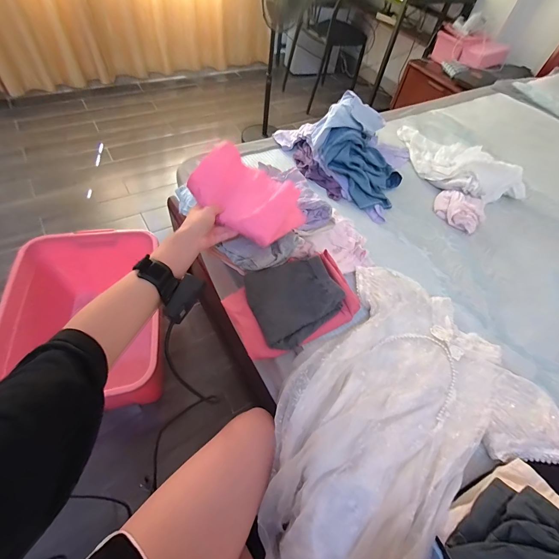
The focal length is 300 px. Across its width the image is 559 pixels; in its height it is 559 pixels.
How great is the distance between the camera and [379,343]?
59.7cm

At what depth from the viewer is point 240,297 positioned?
0.594m

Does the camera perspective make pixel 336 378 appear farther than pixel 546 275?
No

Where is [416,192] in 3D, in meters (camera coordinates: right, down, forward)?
(0.408, -0.259, 0.895)

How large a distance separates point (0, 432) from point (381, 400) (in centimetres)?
49.8

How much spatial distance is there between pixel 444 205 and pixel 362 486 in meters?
0.735

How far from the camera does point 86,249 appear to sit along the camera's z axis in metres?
1.028

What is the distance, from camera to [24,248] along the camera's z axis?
92.9cm

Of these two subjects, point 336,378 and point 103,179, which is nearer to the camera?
point 336,378

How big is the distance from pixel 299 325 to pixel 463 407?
1.056 ft

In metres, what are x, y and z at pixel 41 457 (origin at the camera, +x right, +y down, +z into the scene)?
(-0.193, 0.145, 0.245)

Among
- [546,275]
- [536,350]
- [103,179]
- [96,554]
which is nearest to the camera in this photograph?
[96,554]

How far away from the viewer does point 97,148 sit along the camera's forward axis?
5.418ft

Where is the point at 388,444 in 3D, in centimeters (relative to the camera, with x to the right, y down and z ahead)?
(17.6, 26.6, 48.6)

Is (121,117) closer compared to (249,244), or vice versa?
(249,244)

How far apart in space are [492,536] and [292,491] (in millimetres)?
277

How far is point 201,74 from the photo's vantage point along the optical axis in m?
2.243

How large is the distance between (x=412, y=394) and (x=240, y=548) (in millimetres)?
373

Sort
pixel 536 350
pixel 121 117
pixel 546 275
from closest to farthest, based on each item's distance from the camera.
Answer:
pixel 536 350 < pixel 546 275 < pixel 121 117

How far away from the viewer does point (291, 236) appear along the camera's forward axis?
2.061 ft

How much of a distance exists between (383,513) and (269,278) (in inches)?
16.22

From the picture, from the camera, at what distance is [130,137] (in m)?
1.851

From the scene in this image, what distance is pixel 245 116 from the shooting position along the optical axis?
196.6 centimetres
